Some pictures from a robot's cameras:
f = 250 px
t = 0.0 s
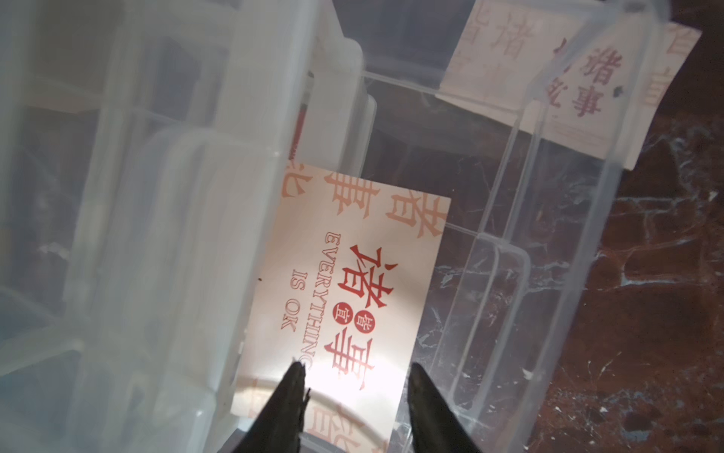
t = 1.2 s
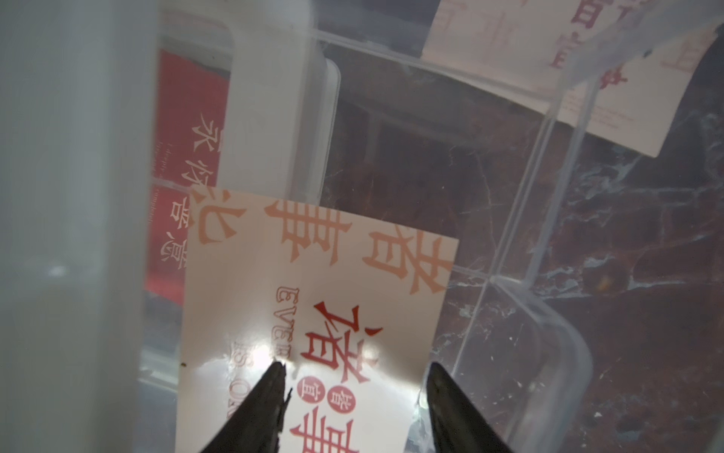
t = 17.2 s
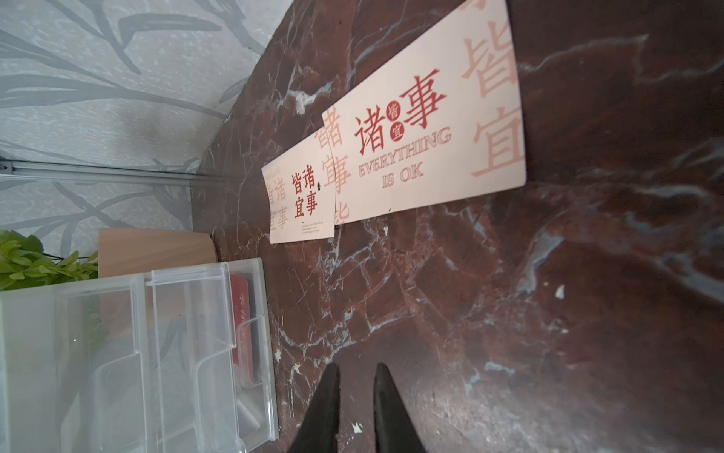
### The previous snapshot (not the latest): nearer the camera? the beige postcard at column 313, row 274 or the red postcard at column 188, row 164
beige postcard

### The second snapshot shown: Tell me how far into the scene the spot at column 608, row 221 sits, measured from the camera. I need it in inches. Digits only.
6.2

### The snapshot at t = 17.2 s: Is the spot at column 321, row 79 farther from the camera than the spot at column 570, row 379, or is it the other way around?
spot at column 321, row 79

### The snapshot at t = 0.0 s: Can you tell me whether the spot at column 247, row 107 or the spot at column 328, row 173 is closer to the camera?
spot at column 247, row 107

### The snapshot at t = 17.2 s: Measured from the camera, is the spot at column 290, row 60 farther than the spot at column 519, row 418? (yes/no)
yes

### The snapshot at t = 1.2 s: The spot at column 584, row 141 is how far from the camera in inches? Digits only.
5.9

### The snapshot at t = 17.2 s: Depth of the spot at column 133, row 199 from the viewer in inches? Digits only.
28.8

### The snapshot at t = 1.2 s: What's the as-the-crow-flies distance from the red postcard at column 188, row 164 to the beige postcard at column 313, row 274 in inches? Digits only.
5.3

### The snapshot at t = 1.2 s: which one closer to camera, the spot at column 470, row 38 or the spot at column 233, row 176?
spot at column 233, row 176

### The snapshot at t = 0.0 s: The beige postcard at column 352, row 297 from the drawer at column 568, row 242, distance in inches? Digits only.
6.7

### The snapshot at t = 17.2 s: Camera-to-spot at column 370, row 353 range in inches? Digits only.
8.1

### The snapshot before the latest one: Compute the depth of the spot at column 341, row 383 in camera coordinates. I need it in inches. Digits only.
4.0

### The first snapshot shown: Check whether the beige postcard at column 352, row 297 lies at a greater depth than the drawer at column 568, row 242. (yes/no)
no

